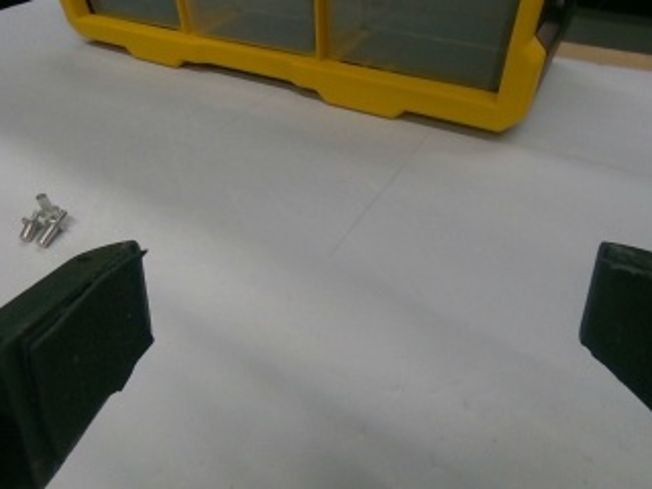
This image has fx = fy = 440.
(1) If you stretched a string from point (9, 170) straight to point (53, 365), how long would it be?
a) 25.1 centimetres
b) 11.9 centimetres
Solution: a) 25.1 centimetres
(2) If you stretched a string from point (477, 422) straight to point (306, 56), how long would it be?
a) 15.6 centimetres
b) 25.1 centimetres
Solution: b) 25.1 centimetres
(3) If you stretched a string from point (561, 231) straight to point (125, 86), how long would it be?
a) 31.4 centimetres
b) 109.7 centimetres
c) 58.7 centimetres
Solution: a) 31.4 centimetres
